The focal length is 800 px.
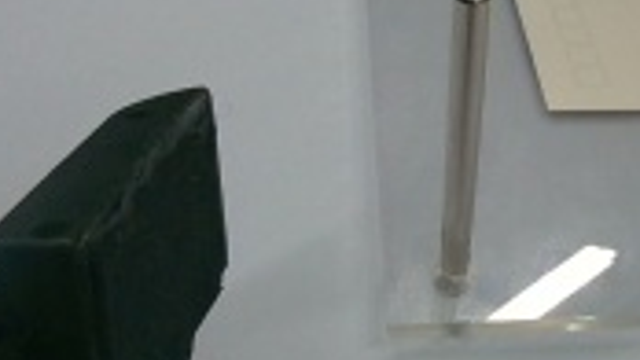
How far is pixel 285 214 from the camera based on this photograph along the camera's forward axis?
0.602 ft

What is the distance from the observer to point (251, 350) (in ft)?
0.52

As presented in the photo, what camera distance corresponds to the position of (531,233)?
6.84 inches

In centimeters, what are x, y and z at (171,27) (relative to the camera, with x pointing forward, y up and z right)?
(24.2, 4.5, -4.2)

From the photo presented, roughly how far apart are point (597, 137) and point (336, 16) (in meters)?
0.09

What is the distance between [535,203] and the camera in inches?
7.11

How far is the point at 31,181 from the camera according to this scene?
7.69 inches

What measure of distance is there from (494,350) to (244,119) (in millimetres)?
91

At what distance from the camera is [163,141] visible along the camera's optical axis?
0.300 feet

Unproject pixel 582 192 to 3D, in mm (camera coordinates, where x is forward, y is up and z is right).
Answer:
(182, -3, 62)

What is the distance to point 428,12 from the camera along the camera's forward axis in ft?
0.80

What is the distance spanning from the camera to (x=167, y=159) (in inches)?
3.56

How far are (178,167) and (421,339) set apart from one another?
79 millimetres

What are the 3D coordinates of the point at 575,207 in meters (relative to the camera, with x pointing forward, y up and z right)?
(0.179, -0.006, 0.060)

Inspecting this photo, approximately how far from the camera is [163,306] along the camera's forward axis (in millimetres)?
89

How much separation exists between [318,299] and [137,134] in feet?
0.26
